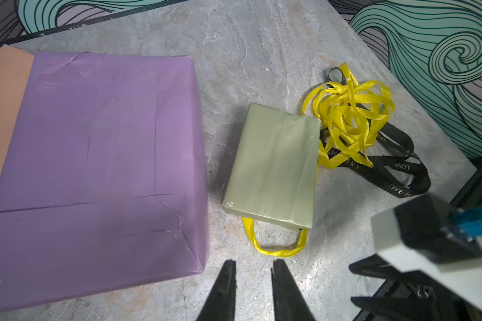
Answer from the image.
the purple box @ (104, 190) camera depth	16.6 cm
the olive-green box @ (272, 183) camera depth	27.4 cm
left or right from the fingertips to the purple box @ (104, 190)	left
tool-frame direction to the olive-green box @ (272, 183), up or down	down
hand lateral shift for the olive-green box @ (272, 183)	right 2.8 cm
